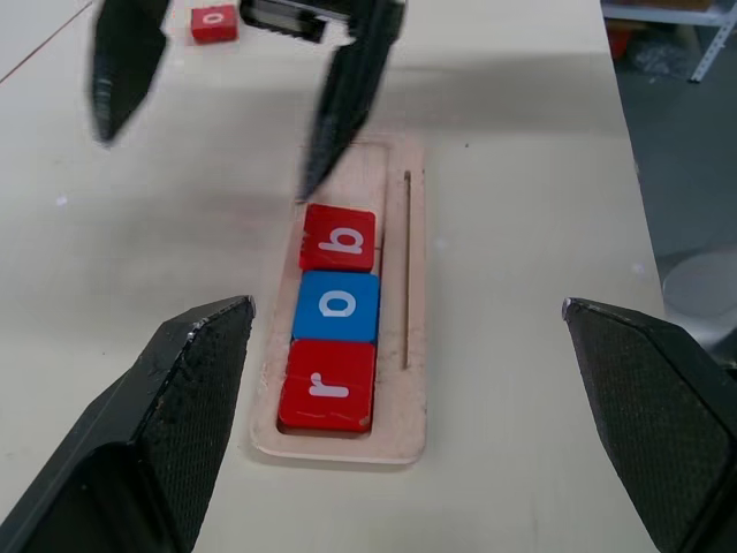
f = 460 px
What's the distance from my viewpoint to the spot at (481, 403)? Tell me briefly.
It's roughly 160 mm from the lens.
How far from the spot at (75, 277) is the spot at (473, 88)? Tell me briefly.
About 232 mm.
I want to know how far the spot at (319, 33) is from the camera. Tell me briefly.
Roughly 172 mm from the viewpoint.
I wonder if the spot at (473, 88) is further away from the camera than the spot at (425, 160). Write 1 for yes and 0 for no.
1
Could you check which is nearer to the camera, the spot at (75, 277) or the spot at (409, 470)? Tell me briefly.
It's the spot at (409, 470).
